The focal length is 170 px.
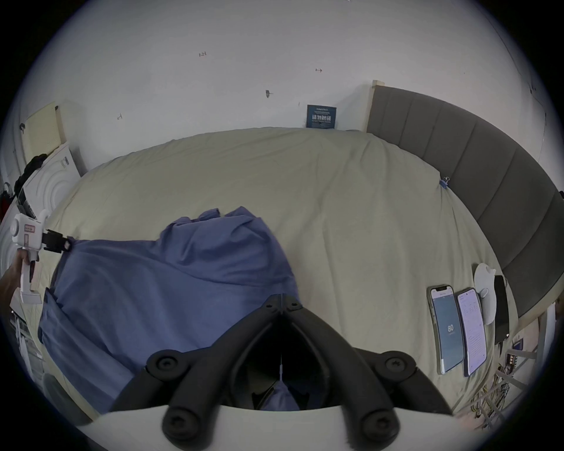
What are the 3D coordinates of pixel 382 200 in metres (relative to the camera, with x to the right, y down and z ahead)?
(0.219, -0.055, 0.322)

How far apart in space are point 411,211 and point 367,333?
0.285m

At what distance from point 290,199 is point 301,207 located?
3.0 cm

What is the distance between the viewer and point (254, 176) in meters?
0.381

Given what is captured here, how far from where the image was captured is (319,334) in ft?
0.209

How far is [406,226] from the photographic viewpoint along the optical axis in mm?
272

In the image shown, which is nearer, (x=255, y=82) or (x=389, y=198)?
(x=389, y=198)

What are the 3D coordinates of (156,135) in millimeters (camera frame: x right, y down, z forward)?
(-786, -561, 746)

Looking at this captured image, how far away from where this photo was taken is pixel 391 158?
1.533 feet

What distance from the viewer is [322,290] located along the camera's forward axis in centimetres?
20.0

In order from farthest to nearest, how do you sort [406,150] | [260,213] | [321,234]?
[406,150] → [260,213] → [321,234]

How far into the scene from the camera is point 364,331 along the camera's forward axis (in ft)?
0.526

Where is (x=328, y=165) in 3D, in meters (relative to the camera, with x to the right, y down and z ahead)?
(0.125, -0.164, 0.423)

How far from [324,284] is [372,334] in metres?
0.094

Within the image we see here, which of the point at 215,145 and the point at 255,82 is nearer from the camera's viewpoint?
the point at 215,145

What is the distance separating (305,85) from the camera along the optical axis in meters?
0.700

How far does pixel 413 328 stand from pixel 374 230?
0.577ft

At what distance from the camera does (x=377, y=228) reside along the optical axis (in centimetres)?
27.0

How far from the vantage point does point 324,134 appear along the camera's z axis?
665mm

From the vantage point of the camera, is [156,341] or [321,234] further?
[321,234]

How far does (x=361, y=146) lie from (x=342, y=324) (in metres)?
0.609

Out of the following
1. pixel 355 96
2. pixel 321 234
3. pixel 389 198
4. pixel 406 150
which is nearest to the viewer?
pixel 321 234

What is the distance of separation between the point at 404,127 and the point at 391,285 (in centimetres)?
70.4
